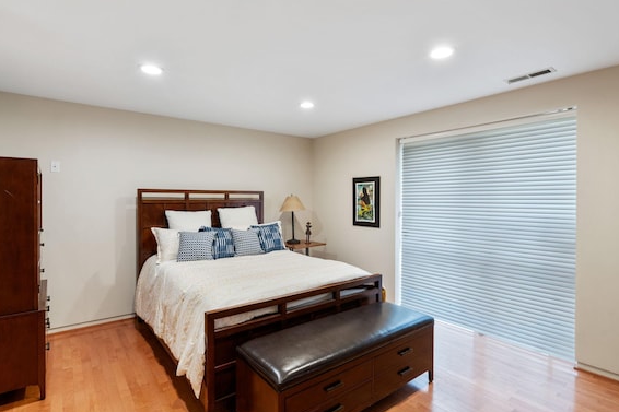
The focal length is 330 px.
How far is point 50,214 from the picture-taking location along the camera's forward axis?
10.6 ft

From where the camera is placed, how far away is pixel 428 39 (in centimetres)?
201

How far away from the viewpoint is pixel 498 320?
329 centimetres

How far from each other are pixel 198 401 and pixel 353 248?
279 centimetres

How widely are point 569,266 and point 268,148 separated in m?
3.73

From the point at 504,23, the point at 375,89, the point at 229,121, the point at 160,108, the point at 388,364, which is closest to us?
the point at 504,23

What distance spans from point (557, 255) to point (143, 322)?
13.4 ft

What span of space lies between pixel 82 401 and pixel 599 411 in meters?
3.42

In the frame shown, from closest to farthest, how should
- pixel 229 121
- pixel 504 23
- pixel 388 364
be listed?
pixel 504 23, pixel 388 364, pixel 229 121

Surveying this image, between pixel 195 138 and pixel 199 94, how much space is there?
3.71 ft

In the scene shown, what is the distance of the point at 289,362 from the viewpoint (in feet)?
5.80

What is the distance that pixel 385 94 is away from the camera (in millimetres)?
3079

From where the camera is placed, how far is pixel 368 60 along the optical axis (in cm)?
233

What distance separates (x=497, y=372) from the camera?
2642 millimetres

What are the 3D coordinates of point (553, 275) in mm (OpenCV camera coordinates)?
(2152, 612, 2886)

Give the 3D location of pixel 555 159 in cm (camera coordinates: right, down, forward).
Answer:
(216, -42, 285)

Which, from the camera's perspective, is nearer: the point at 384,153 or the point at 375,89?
the point at 375,89

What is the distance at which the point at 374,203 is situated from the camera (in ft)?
13.9

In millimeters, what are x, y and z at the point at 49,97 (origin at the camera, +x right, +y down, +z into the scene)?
(-2558, -1070, 3175)

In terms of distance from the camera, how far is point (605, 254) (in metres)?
2.48

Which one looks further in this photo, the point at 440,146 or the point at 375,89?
the point at 440,146

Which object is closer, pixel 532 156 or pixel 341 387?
pixel 341 387

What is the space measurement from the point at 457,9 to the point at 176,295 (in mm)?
2615
